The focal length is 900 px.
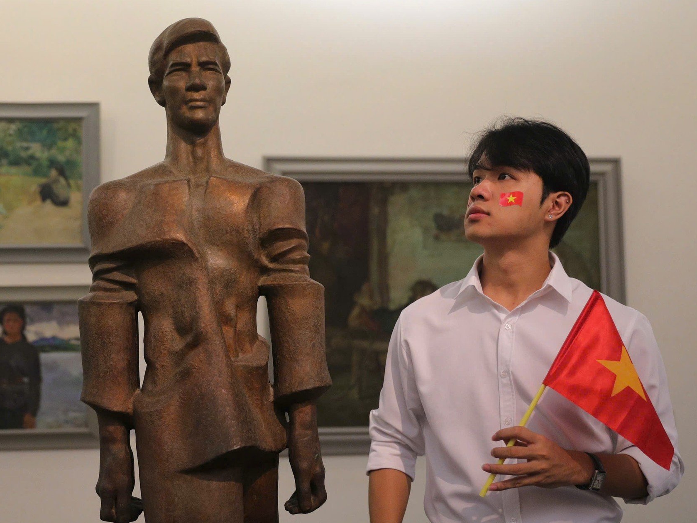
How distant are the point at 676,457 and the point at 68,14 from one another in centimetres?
352

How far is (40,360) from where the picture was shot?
4399 millimetres

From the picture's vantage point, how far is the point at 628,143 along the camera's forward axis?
471cm

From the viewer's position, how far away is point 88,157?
4.38m

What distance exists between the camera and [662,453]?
2323 mm

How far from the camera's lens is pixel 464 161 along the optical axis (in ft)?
14.8

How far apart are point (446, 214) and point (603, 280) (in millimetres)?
867

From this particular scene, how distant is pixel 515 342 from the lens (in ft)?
8.19

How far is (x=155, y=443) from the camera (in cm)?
254

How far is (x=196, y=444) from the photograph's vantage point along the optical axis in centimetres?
251

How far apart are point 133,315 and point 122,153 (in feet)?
6.56

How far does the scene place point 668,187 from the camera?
4729 millimetres

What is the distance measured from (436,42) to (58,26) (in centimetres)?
192

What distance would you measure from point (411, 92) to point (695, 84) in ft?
4.97

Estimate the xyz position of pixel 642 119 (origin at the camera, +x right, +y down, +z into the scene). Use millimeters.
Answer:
(1537, -743, 4736)

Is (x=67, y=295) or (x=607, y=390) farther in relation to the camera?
(x=67, y=295)

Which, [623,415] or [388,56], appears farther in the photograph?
[388,56]

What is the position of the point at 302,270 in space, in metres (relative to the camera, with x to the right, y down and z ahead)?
(-0.14, 0.03, 2.71)

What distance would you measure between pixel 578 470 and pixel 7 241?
10.4 ft

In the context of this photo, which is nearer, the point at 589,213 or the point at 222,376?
the point at 222,376

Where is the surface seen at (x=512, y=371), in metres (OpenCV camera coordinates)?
(0.45, 0.30, 2.47)
